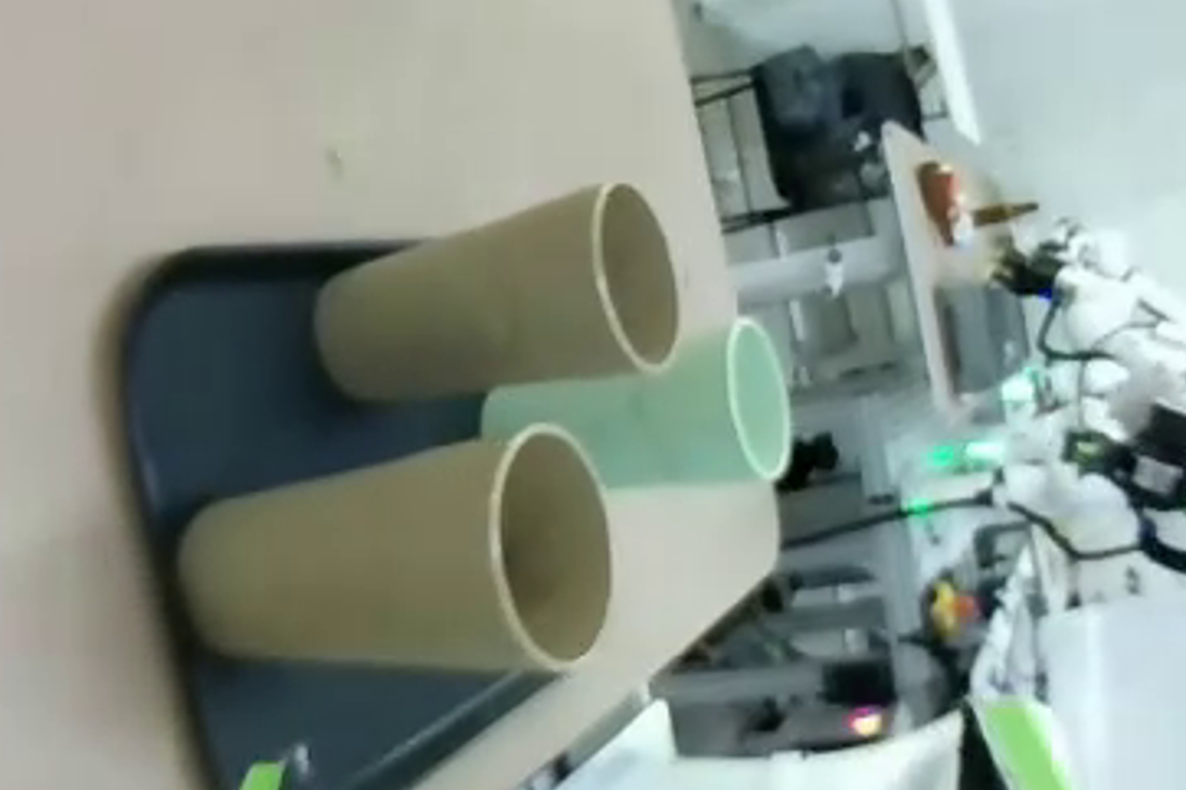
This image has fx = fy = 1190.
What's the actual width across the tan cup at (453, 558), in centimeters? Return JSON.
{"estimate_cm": 7.2}
